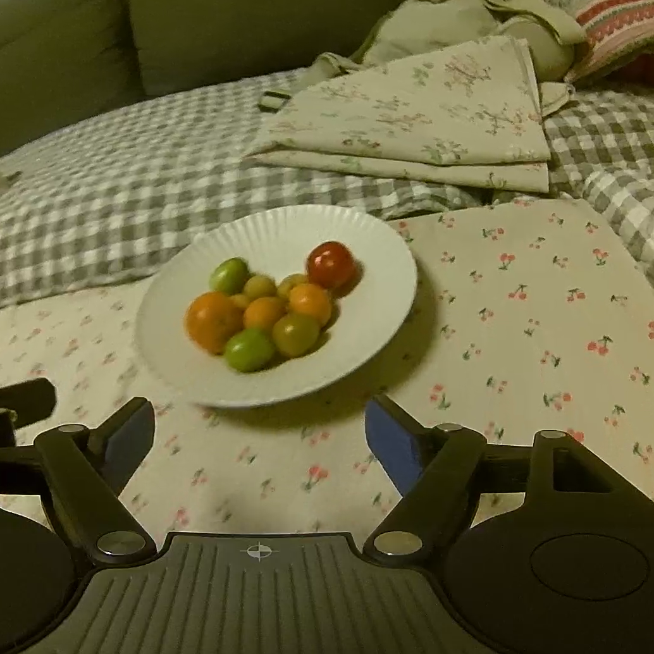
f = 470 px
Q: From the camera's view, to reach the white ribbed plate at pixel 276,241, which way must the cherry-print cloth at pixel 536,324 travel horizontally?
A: left
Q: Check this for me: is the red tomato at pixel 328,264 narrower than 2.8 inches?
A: yep
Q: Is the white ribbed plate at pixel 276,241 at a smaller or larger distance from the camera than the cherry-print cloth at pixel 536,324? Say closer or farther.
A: farther
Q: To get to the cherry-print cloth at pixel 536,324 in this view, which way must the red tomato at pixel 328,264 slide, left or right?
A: right
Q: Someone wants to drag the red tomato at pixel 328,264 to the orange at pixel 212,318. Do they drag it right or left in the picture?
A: left
